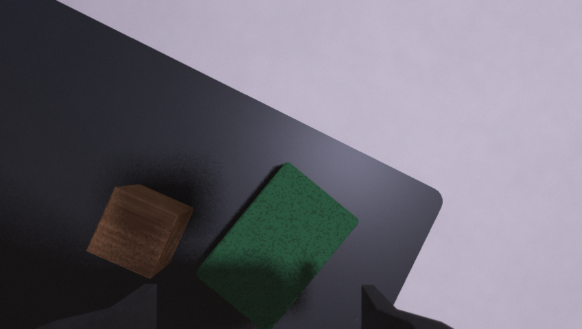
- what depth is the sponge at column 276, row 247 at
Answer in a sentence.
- The depth is 0.233 m.
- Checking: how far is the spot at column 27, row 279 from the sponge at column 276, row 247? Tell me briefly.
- Approximately 0.178 m.
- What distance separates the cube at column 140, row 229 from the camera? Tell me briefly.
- About 0.225 m.
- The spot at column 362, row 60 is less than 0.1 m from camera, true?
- No
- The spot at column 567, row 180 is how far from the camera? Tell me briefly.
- Somewhere near 0.271 m.
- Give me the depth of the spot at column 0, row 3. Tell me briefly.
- 0.266 m.
